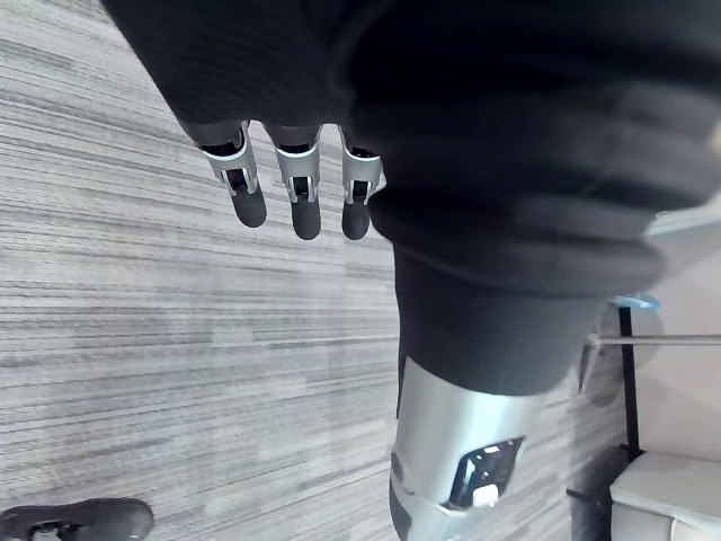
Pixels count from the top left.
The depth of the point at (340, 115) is 7.1 centimetres.
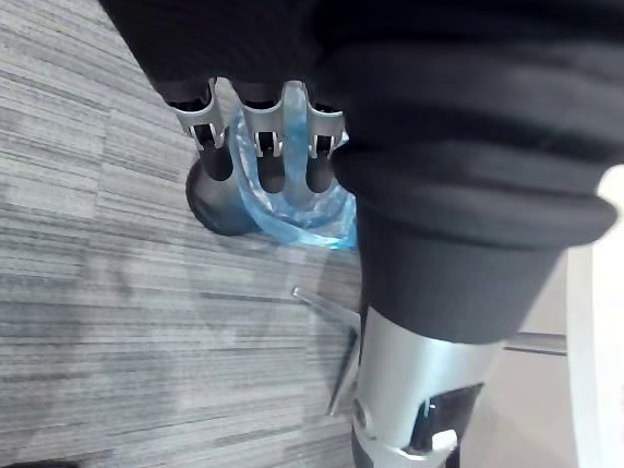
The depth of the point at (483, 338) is 7.7 centimetres.
